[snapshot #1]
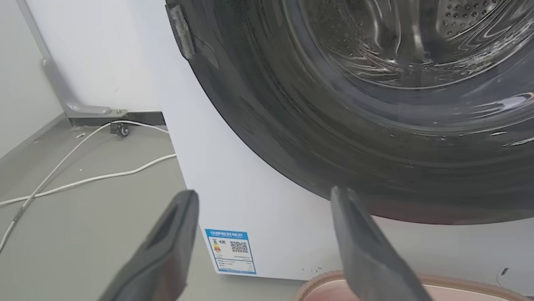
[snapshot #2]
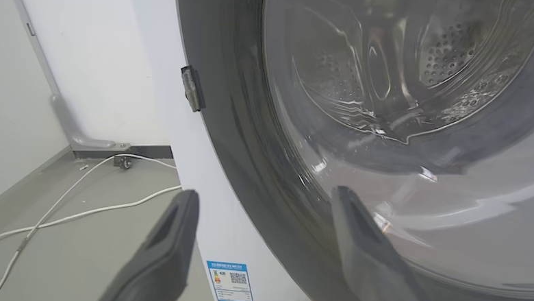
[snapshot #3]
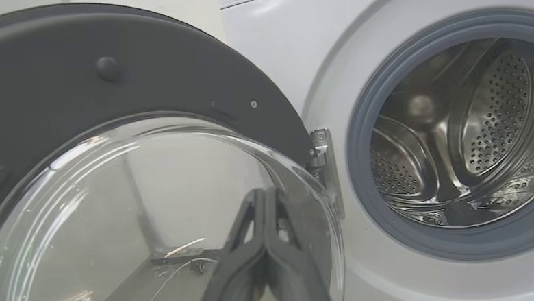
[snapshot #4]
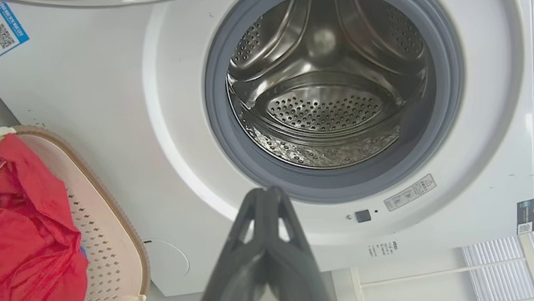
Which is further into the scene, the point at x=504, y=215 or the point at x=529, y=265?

the point at x=529, y=265

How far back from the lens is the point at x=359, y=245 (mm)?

about 554 mm

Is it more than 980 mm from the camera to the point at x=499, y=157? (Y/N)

N

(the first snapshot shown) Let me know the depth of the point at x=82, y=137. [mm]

about 1156 mm

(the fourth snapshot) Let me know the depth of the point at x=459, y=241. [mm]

about 518 mm

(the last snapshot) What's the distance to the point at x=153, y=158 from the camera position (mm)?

about 529 mm

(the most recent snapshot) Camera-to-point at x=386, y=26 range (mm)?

about 421 mm

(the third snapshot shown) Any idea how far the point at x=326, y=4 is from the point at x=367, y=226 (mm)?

about 315 mm

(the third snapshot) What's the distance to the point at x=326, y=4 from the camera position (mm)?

about 416 mm

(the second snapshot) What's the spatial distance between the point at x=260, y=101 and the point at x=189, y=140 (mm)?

about 117 mm

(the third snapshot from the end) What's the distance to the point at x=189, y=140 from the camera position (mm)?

about 432 mm

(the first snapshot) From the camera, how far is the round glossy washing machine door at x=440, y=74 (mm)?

about 371 mm

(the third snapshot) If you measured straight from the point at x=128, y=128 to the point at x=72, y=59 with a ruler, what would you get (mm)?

about 57 mm

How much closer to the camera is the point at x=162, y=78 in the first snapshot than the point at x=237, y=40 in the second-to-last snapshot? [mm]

73 mm

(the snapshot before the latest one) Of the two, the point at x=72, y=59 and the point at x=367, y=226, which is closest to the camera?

the point at x=72, y=59

